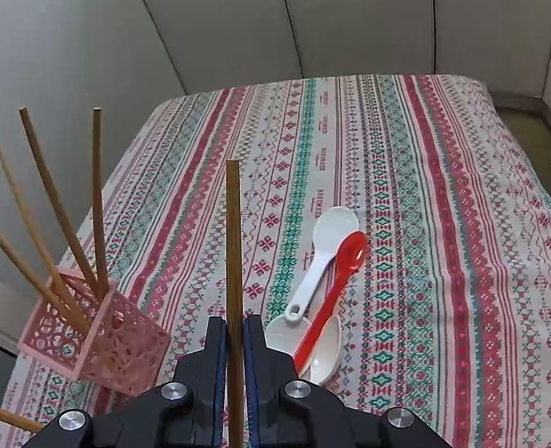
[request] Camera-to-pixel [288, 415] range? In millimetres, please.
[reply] about 73 millimeters
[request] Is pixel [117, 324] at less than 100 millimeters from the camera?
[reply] no
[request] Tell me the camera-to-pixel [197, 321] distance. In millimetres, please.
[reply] about 291 millimeters
